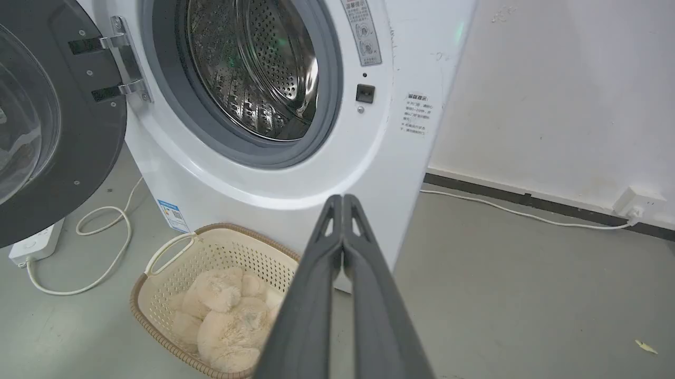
Note to self: check how much farther the point at column 462, row 203 is from the camera than the point at column 434, row 350.
35.8 cm
Compute the depth of the point at column 466, row 295 in camera coordinates.
63.1 cm
Along the viewing direction, how far away is the point at column 551, row 158?
76.2 cm
From where this photo was taken, how far away is the point at column 99, row 283?
61.8 cm
How far away does the point at column 599, row 166 sit from the point where this was shot?
72.4 cm
Would you say the point at column 78, row 290 sits under 100 cm away from the camera? True or false?
true
